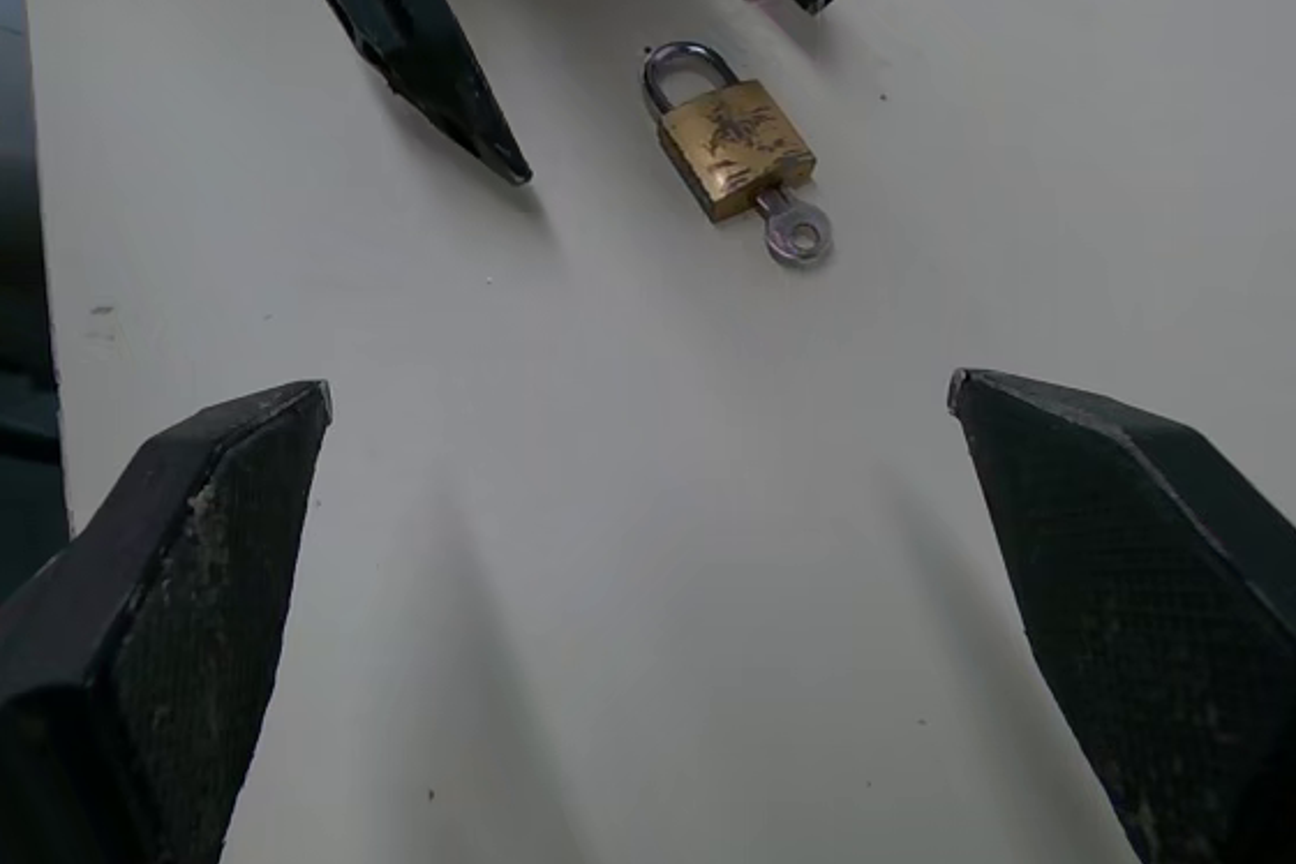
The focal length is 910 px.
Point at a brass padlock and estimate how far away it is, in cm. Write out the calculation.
Pixel: (738, 151)
Edge pixels: (691, 189), (785, 118)
Size in pixels = √((785 − 691)² + (189 − 118)²) = 118 px
Physical size ≈ 2.5 cm
Distance = focal length × physical size / size in pixels = 910 × 2.5 / 118 = 19.3 cm
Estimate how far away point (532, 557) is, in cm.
15.6
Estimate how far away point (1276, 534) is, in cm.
6.4
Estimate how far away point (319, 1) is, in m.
0.214
